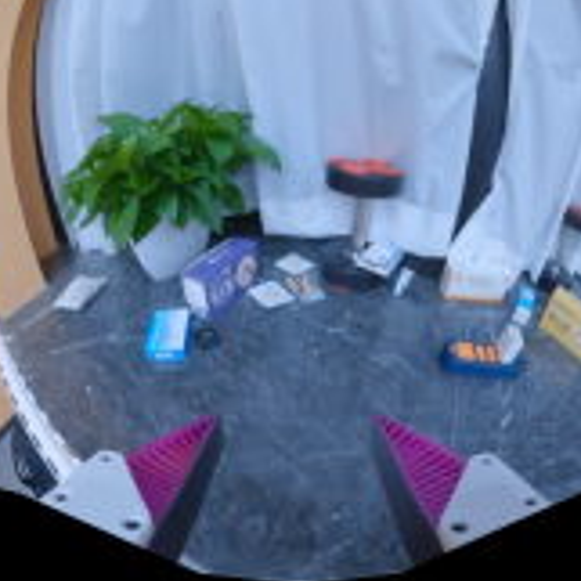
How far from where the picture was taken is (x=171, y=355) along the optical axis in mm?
514

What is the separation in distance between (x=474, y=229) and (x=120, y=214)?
75.8cm

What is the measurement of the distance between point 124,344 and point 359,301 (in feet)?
1.626

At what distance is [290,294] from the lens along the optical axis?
2.261ft

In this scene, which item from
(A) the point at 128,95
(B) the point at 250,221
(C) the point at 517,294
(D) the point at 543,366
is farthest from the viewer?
(B) the point at 250,221

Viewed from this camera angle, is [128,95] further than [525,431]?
Yes

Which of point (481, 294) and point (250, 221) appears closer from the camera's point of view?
point (481, 294)

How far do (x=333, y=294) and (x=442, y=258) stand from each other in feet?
0.921

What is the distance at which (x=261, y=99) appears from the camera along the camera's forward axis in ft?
1.850

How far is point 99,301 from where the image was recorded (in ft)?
2.171

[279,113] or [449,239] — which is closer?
[279,113]

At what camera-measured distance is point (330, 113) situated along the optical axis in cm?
58.9

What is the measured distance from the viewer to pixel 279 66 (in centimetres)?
51.5

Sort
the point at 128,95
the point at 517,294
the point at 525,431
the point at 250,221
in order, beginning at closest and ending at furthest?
the point at 525,431, the point at 128,95, the point at 517,294, the point at 250,221

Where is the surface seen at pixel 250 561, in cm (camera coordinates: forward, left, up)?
(26.2, 5.0, -31.6)

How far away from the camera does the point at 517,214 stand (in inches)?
22.79

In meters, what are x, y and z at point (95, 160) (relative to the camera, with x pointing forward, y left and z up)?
(0.559, 0.435, 0.291)

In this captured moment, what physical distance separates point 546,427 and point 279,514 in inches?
18.67

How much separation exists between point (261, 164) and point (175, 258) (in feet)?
0.967

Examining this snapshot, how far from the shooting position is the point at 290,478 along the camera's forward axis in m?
0.362

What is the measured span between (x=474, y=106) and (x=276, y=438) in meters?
0.728

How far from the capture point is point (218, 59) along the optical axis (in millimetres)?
559

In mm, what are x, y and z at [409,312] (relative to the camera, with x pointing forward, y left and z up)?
(644, -255, -45)
